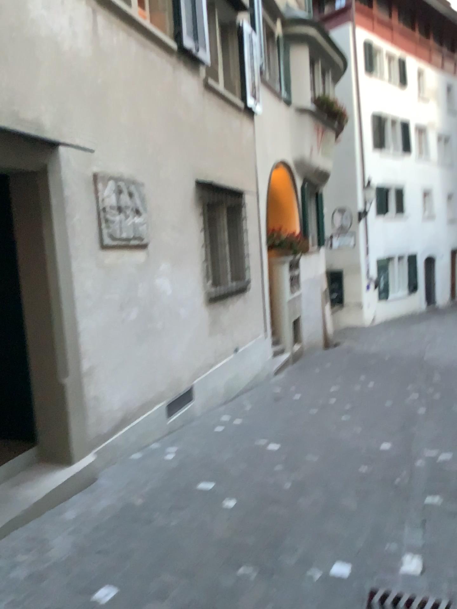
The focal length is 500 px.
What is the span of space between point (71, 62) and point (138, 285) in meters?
1.93

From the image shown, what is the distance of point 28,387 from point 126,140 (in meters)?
2.31

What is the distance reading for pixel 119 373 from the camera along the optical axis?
14.5 feet

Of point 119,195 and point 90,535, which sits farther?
point 119,195

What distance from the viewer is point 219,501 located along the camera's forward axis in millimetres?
3523

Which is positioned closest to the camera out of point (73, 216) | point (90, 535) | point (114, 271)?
point (90, 535)

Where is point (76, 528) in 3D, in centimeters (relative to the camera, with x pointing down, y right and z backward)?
(141, -93, -308)

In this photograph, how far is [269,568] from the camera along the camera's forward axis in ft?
8.71

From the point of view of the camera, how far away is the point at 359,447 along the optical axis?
481cm

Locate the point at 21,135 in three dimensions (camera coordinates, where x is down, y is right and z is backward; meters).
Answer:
(-1.06, -1.34, -3.28)

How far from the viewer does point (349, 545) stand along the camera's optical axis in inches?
116

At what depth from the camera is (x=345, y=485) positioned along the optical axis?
390 centimetres

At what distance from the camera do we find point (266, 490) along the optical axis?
3773mm

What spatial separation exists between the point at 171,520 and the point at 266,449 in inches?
67.6

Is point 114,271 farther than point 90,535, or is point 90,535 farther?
point 114,271

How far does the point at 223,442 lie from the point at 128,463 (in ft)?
3.40

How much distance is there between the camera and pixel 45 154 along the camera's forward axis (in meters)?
3.47

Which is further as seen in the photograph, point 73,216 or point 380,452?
point 380,452

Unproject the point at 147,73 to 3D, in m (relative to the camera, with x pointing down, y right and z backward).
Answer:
(-2.20, -0.78, -4.94)

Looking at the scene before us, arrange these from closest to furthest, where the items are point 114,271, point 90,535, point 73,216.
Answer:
point 90,535 < point 73,216 < point 114,271

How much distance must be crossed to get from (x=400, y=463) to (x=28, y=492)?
118 inches

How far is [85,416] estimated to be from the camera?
13.0 feet

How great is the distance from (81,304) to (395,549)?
2.71 meters
